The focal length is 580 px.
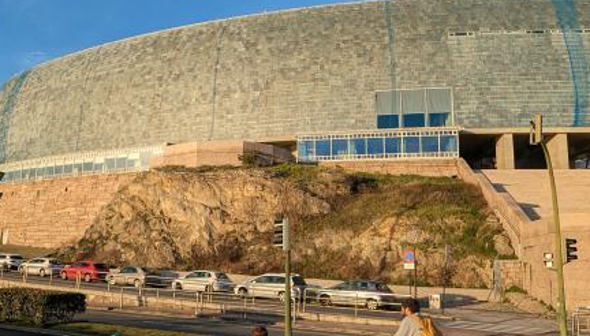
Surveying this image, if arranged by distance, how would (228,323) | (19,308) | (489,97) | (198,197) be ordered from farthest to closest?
(489,97) → (198,197) → (228,323) → (19,308)

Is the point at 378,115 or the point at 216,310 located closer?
the point at 216,310

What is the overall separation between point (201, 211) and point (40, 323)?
30.1m

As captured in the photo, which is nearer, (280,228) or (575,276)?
(280,228)

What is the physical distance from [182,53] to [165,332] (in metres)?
64.4

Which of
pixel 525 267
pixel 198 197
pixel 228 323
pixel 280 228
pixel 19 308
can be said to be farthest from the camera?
pixel 198 197

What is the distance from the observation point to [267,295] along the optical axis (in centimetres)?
3332

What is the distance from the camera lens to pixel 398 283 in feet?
127

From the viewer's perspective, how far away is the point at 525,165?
78911 mm

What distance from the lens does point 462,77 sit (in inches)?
2673

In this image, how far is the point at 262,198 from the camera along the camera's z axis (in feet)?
162

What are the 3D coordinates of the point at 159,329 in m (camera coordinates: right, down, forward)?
(-4.83, 5.75, 20.03)

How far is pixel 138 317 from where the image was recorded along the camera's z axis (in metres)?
25.2

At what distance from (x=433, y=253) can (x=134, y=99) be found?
169 feet

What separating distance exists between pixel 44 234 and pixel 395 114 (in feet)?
146

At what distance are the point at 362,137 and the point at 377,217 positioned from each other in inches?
823

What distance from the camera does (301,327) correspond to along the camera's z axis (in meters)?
24.2

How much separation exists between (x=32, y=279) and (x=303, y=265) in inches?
749

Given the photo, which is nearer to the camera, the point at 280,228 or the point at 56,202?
the point at 280,228

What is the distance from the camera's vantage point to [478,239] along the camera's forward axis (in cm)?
4061

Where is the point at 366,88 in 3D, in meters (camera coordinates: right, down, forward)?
(8.41, -9.45, 69.11)

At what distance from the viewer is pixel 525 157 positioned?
7668 cm

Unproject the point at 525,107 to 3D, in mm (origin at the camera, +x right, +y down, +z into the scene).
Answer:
(25470, -6734, 66117)
